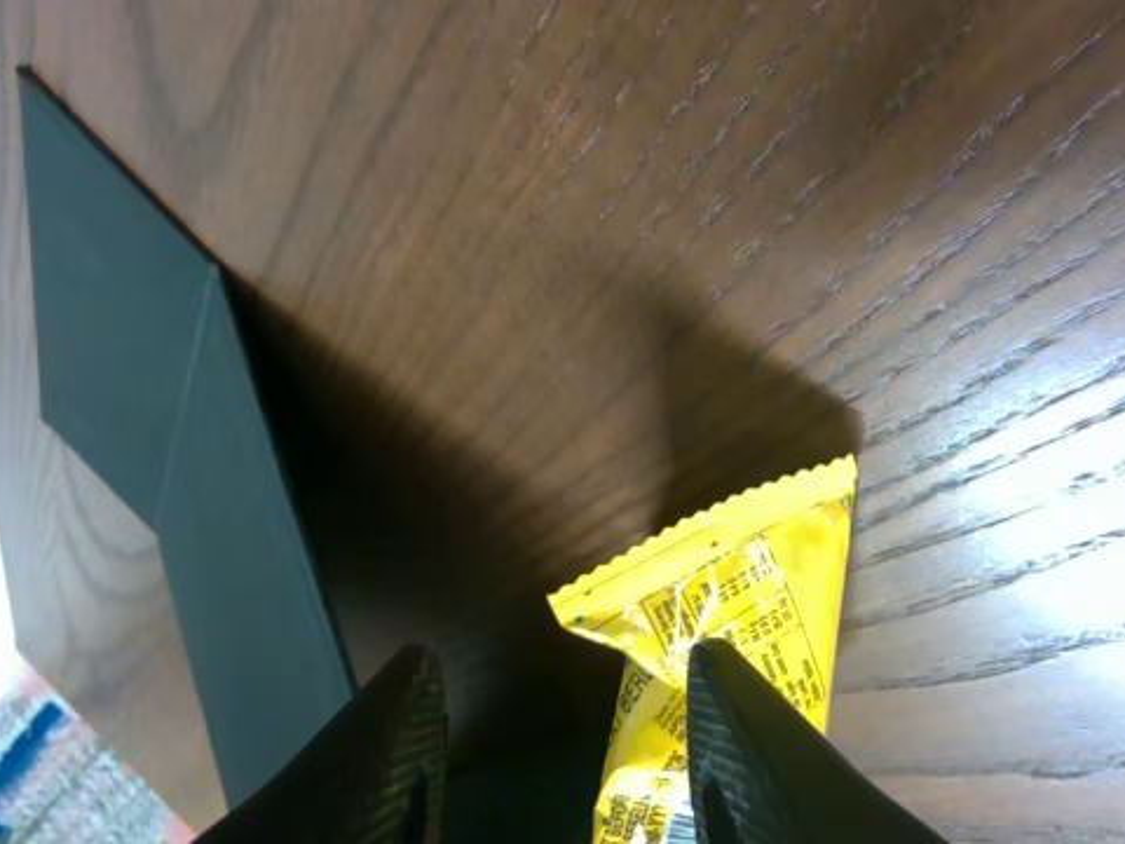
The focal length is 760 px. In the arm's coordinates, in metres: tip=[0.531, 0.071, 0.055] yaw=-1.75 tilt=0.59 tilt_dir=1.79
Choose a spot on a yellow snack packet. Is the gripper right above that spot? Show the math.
Yellow snack packet: at (732, 577)
Spot straight below the gripper: (686, 510)
Error right in the image ≈ 0.010 m
Error up in the image ≈ -0.008 m
Image right, in the arm's axes = (cos(yaw), sin(yaw)) = (cos(-1.75), sin(-1.75)) = (-0.178, -0.984)
Image up, in the arm's axes = (-sin(yaw), cos(yaw)) = (0.984, -0.178)
Move = error right × image right + error up × image up = 0.010 × (-0.178, -0.984) + (-0.008) × (0.984, -0.178) = (-0.010, -0.008) m
New position = tip + move = (0.531, 0.071) + (-0.010, -0.008) = (0.521, 0.063) m
Length of the move = √((-0.010)² + (-0.008)²) = 0.013 m
Lined up (within 0.02 m)? 0.013 < 0.02, so yes
